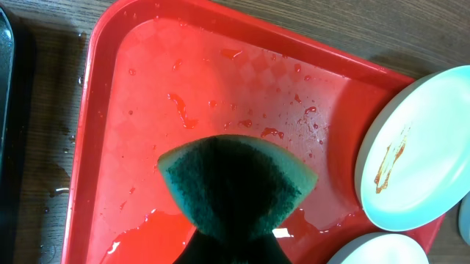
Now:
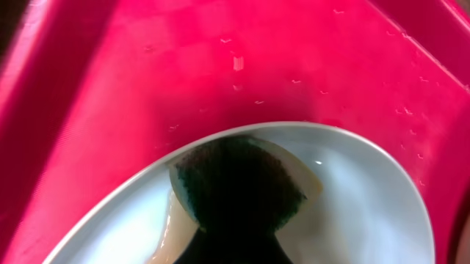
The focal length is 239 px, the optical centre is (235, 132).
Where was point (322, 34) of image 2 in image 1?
[225, 74]
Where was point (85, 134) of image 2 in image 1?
[111, 159]
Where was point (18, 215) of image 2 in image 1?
[93, 199]
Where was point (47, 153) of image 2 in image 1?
[97, 171]
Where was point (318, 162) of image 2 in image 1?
hidden
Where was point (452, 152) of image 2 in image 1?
[341, 118]
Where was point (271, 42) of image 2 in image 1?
[194, 89]
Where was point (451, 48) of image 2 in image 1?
[318, 58]
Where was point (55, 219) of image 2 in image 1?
[108, 198]
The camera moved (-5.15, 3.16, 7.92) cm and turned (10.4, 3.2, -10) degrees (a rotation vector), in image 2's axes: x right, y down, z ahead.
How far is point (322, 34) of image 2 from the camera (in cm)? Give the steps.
In image 1: (225, 74)
Lens distortion: small
With the camera's turn undone = (225, 74) rotated by (-10.4, -3.2, 10) degrees = (218, 116)
Disparity in x = 218 - 322 = -104 px
Pixels from centre = 218 - 235 = -17 px
Depth = (focal length × move right - pixels from centre × move ahead) / disparity = (239 × (-5.15) - (-17) × 7.92) / (-104) = (-1230.85 - (-134.64)) / (-104) = -1096.21 / (-104) = 10.5 cm
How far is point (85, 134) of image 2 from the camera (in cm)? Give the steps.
In image 1: (111, 159)
Lens distortion: small
With the camera's turn undone = (111, 159) rotated by (-10.4, -3.2, 10) degrees = (83, 181)
Disparity in y = 181 - 134 = 47 px
Pixels from centre = 181 - 132 = 49 px
Depth = (focal length × move down - pixels from centre × move ahead) / disparity = (239 × 3.16 - 49 × 7.92) / 47 = (755.24 - 388.08) / 47 = 367.16 / 47 = 7.8 cm
